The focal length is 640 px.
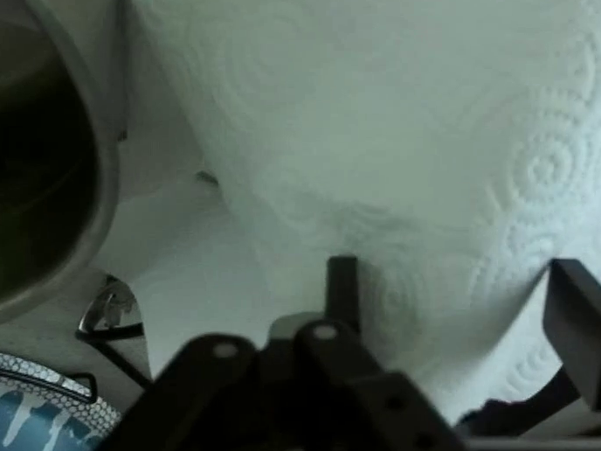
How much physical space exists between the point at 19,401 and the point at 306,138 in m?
0.352

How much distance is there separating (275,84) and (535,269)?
8.1 centimetres

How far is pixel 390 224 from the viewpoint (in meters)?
0.154

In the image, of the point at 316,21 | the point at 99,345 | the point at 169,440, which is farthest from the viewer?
the point at 99,345

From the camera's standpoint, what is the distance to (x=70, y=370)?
1.438 ft

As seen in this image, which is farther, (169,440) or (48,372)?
(48,372)

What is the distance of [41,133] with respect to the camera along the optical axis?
0.240 m

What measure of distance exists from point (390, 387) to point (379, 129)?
0.071m

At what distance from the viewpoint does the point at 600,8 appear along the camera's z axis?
0.412 feet

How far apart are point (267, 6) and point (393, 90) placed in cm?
4.0

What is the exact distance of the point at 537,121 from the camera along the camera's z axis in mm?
135

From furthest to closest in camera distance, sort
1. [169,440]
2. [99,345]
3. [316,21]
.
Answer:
1. [99,345]
2. [316,21]
3. [169,440]

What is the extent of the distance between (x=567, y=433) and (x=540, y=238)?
0.552m

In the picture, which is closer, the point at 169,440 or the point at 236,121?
the point at 169,440

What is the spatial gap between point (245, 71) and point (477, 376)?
0.104 meters

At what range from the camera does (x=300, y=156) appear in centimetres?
16.0

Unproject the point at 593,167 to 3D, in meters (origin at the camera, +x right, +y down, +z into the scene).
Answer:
(0.068, -0.013, 0.144)

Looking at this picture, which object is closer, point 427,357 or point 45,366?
point 427,357

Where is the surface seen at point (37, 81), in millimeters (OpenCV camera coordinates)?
(-99, -54, 248)

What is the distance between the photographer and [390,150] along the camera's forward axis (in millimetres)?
149

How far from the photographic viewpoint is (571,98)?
13.3cm

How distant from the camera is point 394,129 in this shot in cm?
14.8

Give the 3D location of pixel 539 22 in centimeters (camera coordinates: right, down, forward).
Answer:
(4.9, -4.2, 12.8)
